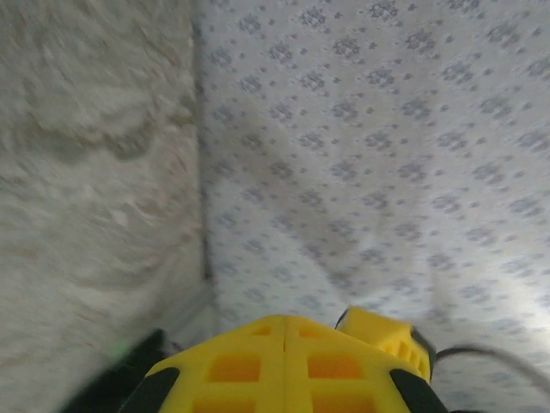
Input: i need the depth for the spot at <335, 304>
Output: Estimated at 736 mm.
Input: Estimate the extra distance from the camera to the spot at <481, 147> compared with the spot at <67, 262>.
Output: Approximately 194 mm.
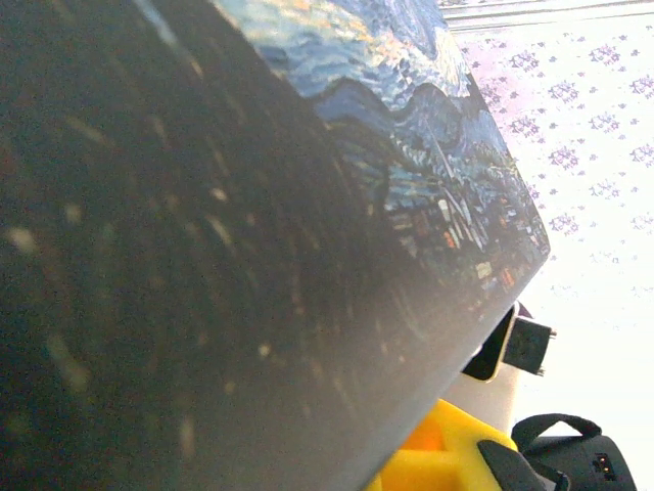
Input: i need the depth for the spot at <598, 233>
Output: Estimated at 691 mm.
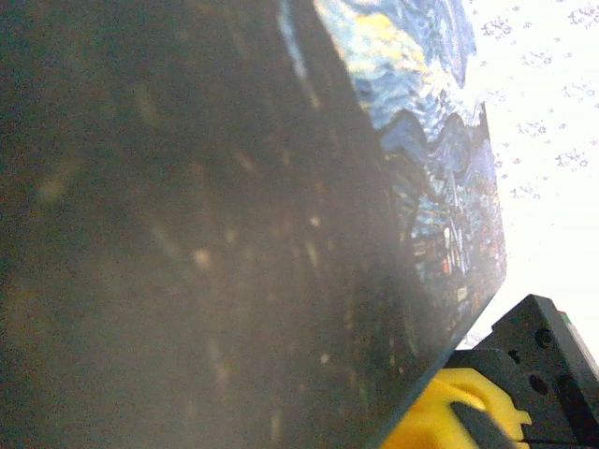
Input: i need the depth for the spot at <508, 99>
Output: Estimated at 652 mm.
